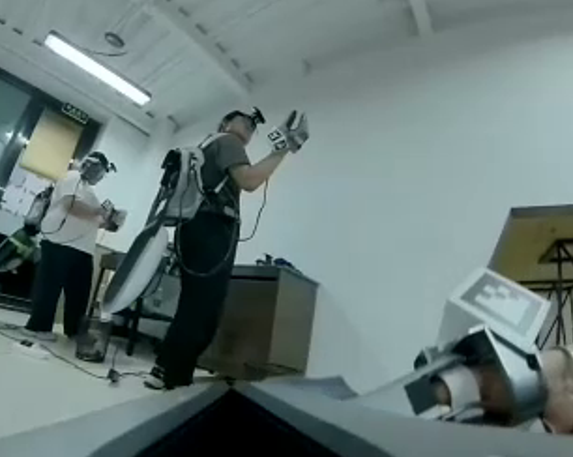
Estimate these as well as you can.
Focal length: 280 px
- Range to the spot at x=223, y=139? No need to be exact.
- It's about 52 inches away.
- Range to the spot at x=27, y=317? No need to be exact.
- It's about 76 inches away.
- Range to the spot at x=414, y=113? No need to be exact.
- It's about 74 inches away.
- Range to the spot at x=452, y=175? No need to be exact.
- It's about 65 inches away.
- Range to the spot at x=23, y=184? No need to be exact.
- It's about 90 inches away.
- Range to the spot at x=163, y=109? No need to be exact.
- It's about 131 inches away.
